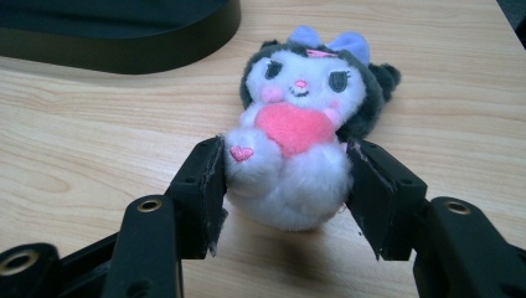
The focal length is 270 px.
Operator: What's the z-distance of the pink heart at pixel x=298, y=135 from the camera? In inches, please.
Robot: 3.6
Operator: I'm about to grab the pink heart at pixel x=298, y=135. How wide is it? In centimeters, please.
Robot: 2.1
